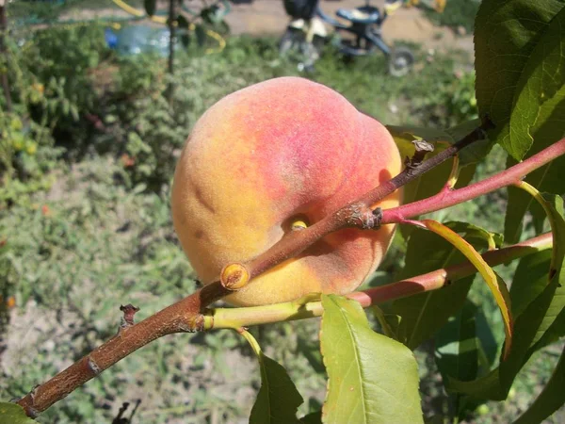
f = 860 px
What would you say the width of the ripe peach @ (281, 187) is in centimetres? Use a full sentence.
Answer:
Measured across, the ripe peach @ (281, 187) comes to 7.2 centimeters.
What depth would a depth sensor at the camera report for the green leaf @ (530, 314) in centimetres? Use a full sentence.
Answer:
The camera's distance to the green leaf @ (530, 314) comes out to 28.2 centimeters.
